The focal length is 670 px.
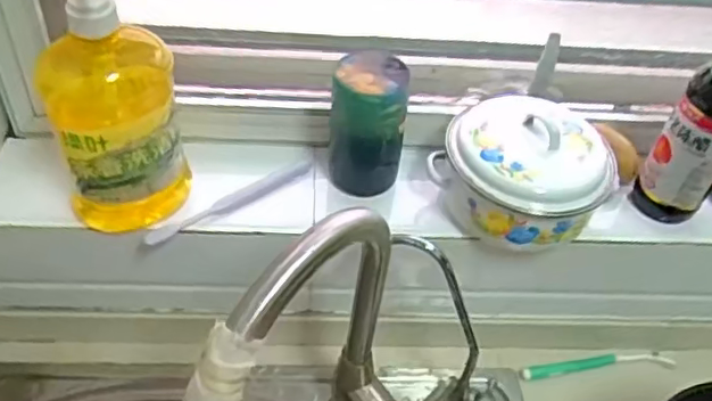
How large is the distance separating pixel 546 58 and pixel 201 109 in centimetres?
36.6

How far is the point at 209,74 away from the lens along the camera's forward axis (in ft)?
2.22

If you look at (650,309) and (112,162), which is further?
(650,309)

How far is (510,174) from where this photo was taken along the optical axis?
59.6 cm

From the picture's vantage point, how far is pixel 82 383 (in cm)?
70.6

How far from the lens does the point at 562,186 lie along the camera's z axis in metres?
0.60

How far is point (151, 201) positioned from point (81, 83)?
0.15 m

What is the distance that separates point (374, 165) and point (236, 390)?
1.002 feet

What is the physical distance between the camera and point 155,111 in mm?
564

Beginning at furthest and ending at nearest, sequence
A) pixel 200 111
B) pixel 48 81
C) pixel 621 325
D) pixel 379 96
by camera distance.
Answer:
pixel 621 325, pixel 200 111, pixel 379 96, pixel 48 81

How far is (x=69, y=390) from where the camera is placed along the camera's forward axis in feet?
2.31

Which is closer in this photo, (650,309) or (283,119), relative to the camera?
(283,119)

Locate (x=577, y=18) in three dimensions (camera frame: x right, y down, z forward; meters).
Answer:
(0.230, -0.188, 0.693)

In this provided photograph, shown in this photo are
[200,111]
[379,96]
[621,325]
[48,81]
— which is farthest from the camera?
[621,325]

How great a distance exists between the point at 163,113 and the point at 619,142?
1.545 feet

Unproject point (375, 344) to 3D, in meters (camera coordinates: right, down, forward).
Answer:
(0.022, 0.160, 0.742)

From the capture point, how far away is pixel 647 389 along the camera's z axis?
2.428 feet

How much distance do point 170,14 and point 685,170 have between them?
51.7cm

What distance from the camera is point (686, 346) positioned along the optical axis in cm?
79.7

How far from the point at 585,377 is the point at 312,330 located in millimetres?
310

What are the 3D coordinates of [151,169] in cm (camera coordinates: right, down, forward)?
(-17.9, -2.7, 58.6)

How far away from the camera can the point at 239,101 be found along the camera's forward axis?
0.69m

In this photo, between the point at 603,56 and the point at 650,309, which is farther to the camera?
the point at 650,309
